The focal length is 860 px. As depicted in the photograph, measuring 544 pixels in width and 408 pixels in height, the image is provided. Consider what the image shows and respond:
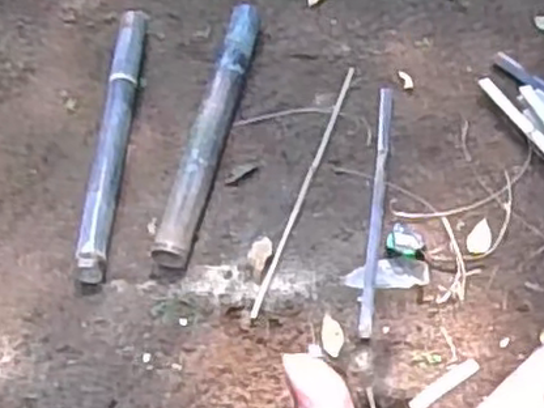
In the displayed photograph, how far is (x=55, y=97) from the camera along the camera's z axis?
2.092 metres

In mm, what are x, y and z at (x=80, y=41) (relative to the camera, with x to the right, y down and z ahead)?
(-442, -380, 2171)

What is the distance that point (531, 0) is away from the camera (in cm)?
209.0

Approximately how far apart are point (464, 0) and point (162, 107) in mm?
778

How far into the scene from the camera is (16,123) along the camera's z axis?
2.052 m

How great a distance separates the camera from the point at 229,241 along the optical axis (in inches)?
68.59

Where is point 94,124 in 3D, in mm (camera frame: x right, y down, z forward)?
(-389, -172, 2036)

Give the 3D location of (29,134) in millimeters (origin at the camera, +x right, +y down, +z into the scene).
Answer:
(-528, -149, 2032)

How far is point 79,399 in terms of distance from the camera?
157.4cm

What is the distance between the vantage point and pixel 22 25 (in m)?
2.218

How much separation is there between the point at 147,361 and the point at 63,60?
2.830 ft

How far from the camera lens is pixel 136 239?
1791 millimetres

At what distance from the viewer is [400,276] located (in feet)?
5.318

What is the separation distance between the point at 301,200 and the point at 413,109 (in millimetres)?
346

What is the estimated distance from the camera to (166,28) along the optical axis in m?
2.160

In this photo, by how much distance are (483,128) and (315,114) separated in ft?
1.226

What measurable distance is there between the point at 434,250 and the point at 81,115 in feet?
2.912
